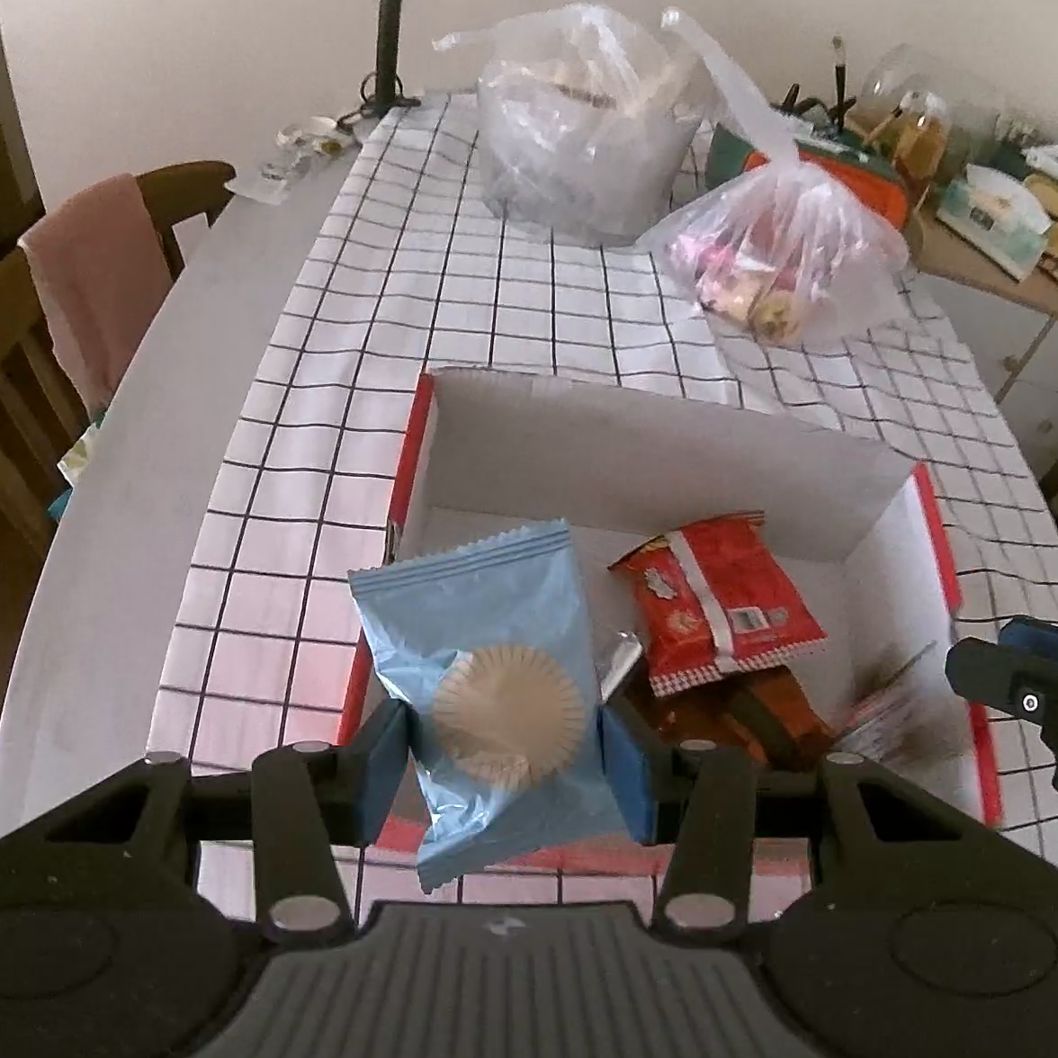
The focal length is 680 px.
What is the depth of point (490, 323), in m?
0.497
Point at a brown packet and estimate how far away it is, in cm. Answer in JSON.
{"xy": [744, 720], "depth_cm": 29.8}
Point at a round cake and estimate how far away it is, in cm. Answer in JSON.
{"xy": [494, 674], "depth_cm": 13.7}
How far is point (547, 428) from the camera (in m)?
0.337
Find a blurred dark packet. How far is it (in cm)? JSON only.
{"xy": [898, 720], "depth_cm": 30.5}
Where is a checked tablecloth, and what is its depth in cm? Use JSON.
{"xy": [350, 403], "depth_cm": 43.5}
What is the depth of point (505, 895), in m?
0.283
